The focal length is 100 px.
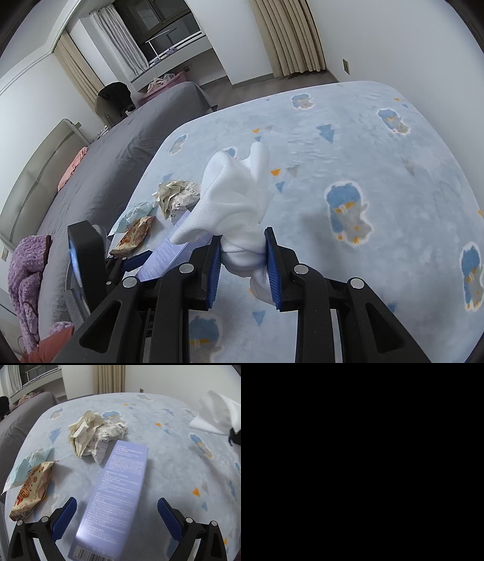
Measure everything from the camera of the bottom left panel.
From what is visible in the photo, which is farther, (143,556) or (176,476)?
(176,476)

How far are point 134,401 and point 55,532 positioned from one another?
400 millimetres

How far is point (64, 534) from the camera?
0.088 m

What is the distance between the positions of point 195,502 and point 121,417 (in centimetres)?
23.8

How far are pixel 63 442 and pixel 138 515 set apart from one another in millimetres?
186

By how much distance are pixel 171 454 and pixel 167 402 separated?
1.096 ft

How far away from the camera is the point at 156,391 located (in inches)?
29.98

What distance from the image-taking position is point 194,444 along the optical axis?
19.5 centimetres

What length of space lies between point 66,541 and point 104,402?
15.07 inches

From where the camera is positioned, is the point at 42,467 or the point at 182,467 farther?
the point at 182,467

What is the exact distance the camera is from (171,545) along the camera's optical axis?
0.084 meters

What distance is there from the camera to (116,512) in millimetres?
84

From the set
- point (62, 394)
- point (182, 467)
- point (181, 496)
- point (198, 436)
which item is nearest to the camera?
point (181, 496)

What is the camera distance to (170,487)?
0.132 m

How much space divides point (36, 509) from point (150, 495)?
0.545ft

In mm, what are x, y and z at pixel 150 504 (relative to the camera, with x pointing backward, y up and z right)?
(-118, -52, 39)

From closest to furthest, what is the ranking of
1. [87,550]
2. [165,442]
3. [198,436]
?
[87,550] < [165,442] < [198,436]

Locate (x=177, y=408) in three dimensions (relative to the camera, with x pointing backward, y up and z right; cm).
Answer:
(-33.1, 22.9, 23.7)

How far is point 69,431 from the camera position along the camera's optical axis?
0.204 m

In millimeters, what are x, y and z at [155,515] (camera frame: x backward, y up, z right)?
(-109, -64, 44)

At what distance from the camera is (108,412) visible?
25.4 cm

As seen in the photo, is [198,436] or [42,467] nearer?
[42,467]

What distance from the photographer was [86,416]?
120 mm
